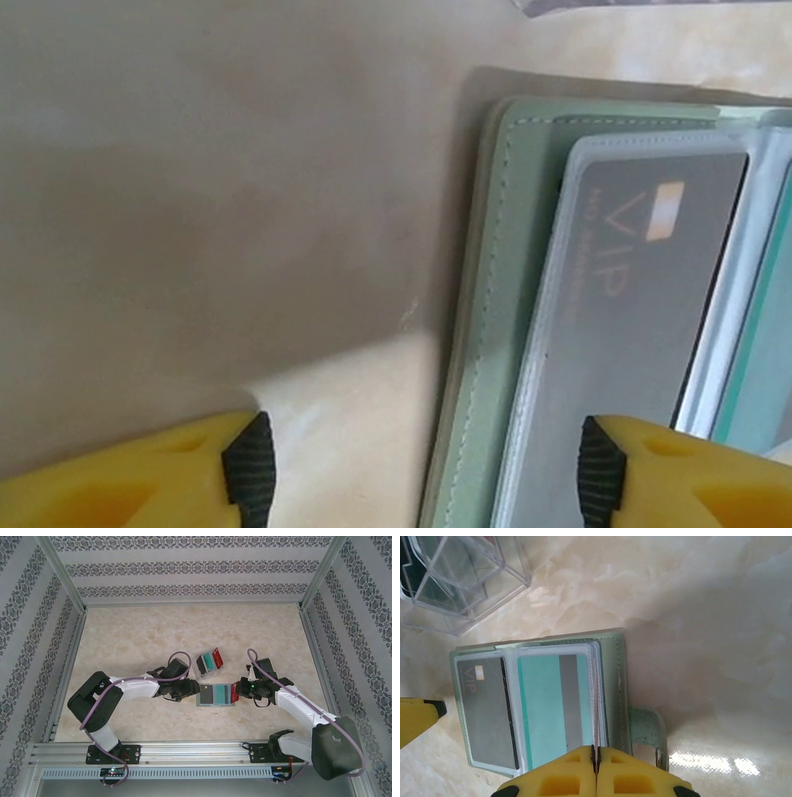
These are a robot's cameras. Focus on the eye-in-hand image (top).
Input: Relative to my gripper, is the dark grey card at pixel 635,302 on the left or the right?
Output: Pretty sure it's right.
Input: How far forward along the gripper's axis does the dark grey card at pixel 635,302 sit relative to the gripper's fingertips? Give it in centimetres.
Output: 3.5 centimetres.
